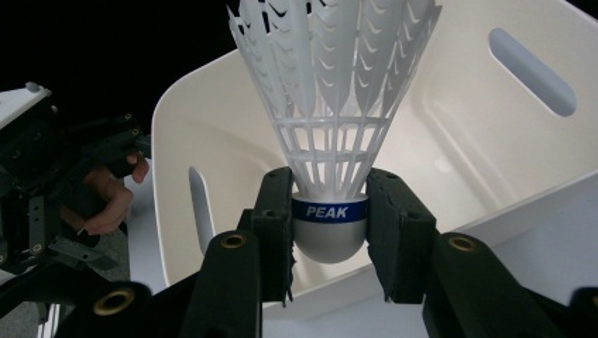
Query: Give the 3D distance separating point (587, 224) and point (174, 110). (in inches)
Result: About 13.3 in apart.
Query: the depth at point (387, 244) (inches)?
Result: I'd say 3.2 in.
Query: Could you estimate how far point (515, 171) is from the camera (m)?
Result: Roughly 0.262 m.
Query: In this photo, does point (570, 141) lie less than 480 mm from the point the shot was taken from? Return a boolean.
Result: true
